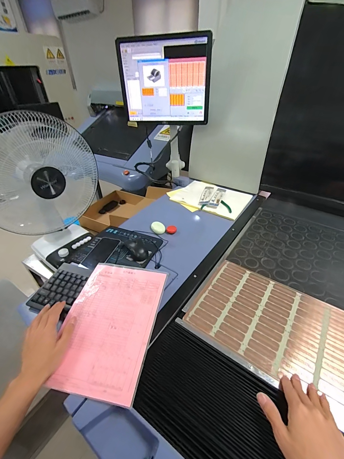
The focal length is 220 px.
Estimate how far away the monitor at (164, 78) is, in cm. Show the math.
Edge pixels: (119, 76), (210, 76)
Real span ≈ 37.6 cm
Span in the image = 210 - 119 = 91 px
Depth = focal length · real span / span in the image = 220 · 37.6 / 91 = 90.9 cm
